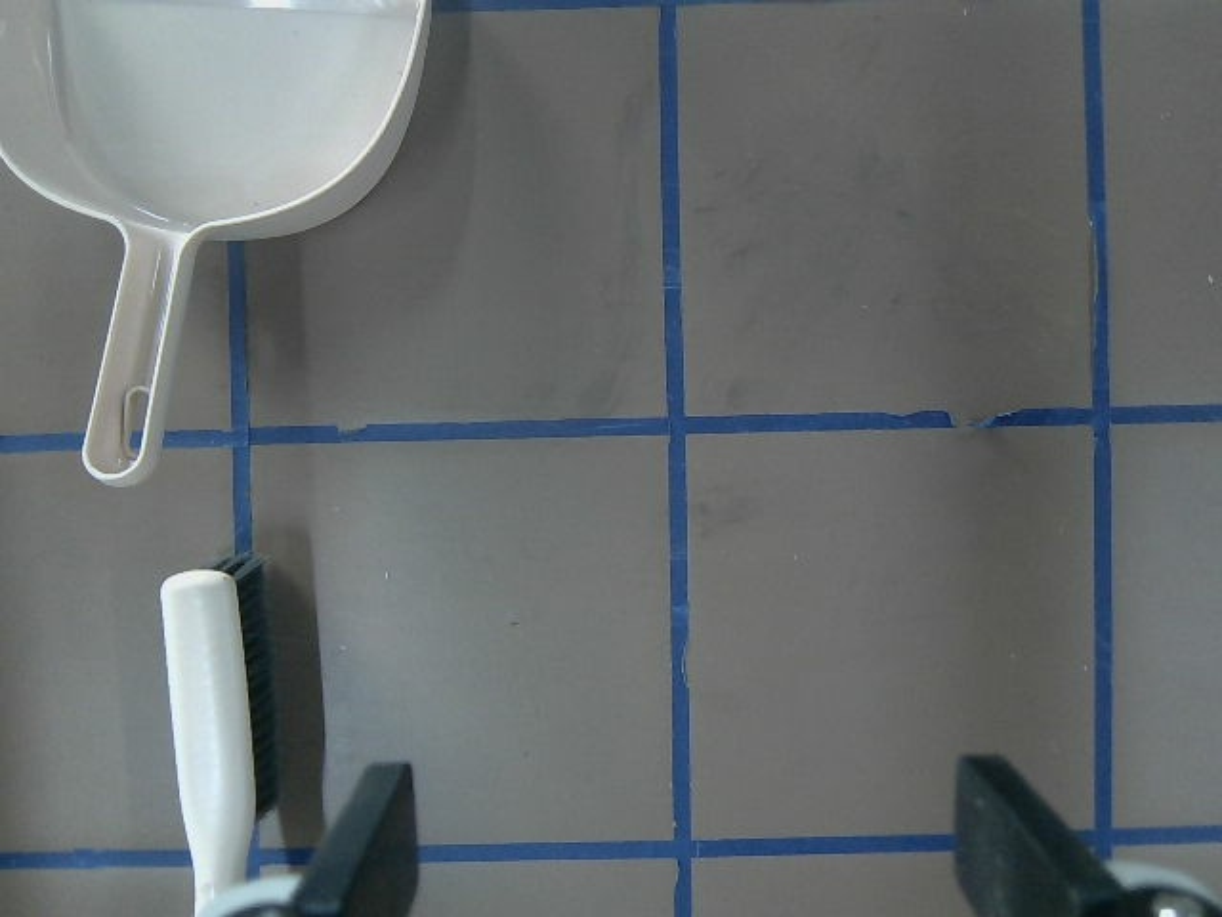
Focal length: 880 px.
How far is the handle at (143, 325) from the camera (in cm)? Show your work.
Real span ~ 12.6 cm
Opposite edges: (115, 483), (161, 229)
Apparent span = sqrt((161 - 115)**2 + (483 - 229)**2) = 258 px
Distance from the camera = focal length * real span / apparent span = 880 * 12.6 / 258 = 43.0 cm
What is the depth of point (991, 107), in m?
0.488
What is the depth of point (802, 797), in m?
0.497
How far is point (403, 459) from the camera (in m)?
0.494
